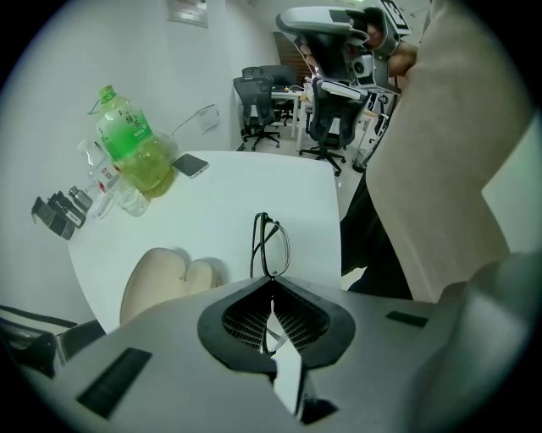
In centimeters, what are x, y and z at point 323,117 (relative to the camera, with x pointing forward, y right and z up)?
(106.8, 55.4, 102.5)

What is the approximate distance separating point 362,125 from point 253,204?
4016 mm

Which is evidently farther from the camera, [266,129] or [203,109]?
[266,129]

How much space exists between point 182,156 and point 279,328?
55.7 centimetres

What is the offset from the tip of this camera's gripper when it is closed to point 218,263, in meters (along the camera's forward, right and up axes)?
(0.092, -0.095, -0.028)

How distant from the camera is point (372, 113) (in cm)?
110.0

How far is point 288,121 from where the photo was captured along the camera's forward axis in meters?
2.521

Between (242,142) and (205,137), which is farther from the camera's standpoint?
(242,142)

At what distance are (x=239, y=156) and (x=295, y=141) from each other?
2052mm

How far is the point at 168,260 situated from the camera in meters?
0.171

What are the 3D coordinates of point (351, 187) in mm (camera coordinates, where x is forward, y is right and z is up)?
(1405, 1009, 356)

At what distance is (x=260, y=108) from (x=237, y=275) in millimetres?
1974

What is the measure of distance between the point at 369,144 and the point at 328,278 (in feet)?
10.357

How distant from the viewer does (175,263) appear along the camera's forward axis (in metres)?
0.175

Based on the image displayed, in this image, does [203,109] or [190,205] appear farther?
[203,109]

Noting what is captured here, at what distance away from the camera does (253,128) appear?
168.1 centimetres

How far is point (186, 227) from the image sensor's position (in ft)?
0.793

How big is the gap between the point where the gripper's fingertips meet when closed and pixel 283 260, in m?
0.096

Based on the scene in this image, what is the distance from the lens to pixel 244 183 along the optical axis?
30.2cm

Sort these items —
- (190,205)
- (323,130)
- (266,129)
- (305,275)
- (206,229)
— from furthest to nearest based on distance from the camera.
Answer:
(266,129)
(323,130)
(190,205)
(206,229)
(305,275)

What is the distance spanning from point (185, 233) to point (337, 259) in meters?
0.294

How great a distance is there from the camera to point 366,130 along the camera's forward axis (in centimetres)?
135.5

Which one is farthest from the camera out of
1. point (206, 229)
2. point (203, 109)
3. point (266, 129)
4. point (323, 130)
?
point (266, 129)

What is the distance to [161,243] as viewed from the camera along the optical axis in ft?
0.726

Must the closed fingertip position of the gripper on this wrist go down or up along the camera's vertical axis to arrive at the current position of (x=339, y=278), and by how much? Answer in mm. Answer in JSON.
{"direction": "down", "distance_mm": 48}

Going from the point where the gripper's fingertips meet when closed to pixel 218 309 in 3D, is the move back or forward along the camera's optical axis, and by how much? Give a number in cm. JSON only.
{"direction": "back", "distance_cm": 5.4}

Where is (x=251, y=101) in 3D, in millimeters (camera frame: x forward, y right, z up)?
(1357, -244, 1525)
